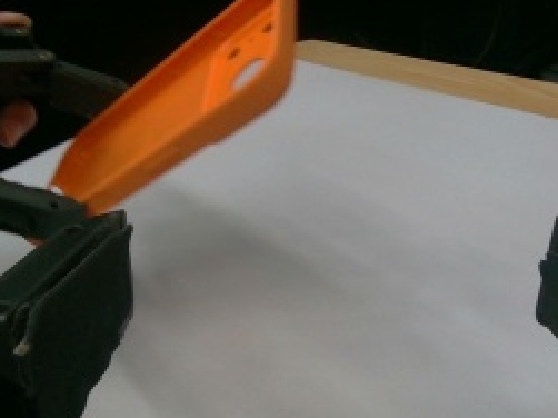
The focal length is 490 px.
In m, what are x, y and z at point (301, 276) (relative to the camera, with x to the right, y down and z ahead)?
(0.014, 0.043, 0.307)

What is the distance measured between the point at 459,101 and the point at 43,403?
443mm

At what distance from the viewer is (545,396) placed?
0.216 metres

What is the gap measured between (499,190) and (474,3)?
133.6 cm

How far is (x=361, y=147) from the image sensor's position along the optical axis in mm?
411

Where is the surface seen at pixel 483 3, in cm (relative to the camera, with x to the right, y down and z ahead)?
(61.2, -61.5, 143.0)

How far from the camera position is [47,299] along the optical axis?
65 mm

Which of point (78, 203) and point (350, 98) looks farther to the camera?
point (350, 98)

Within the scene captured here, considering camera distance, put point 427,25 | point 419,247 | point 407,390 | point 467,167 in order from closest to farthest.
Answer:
point 407,390 → point 419,247 → point 467,167 → point 427,25

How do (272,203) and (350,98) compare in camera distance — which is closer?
(272,203)

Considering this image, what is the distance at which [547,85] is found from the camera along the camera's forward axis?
0.467 meters

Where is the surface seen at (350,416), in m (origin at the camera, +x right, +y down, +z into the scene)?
(0.034, 0.099, 0.229)

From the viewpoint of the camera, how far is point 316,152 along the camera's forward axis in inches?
16.55

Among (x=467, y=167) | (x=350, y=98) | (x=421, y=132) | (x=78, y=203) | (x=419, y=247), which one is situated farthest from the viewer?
(x=350, y=98)

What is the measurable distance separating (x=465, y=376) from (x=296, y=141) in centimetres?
26.4

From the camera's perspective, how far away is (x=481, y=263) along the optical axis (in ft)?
0.937

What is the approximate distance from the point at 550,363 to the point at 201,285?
20.5 cm

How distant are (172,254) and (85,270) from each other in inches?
11.08

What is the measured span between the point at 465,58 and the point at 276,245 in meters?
1.454

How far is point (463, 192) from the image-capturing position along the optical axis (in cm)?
33.9

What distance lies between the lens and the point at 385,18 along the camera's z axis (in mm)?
1527

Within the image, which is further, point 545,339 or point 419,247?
point 419,247

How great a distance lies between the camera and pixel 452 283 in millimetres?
278
